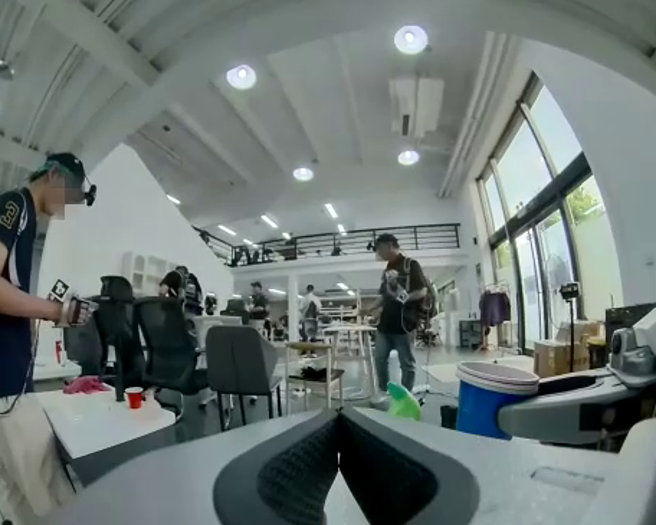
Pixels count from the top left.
[request] Is the distance from the camera to the spot at x=459, y=304 smaller than the distance from the camera to the spot at x=423, y=117? (Y/N)
[reply] N.
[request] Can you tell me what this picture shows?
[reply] It shows a bright, high-ceilinged workspace with several people, tables and chairs, seen from behind a pair of dark gripper jaws.
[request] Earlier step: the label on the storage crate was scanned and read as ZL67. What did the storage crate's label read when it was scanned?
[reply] The storage crate's label read ZL67.
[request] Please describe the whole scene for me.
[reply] Several people are standing around a large white room with tables, dark office chairs and a railed upper level at the back. Tall windows line the right side, near some cardboard boxes and a blue bin-like container. Dark gripper jaws sit at the bottom of the view over a pale tabletop.
[request] The spot at x=482, y=150 — depth? Use m. No need to be exact. Tell me briefly.
[reply] Maybe 3.9 metres.
[request] Determine the distance from the point @ x=497, y=402 to the spot at x=476, y=315. Use m. No need to be exact. Tell me briefly.
[reply] Estimated: 5.7 metres.
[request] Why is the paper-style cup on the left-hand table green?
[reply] It isn't green; it's red.
[request] Which is more close to camera, the point @ x=497, y=402 or the spot at x=353, y=141? Answer in a sentence.
[reply] That would be the point @ x=497, y=402.
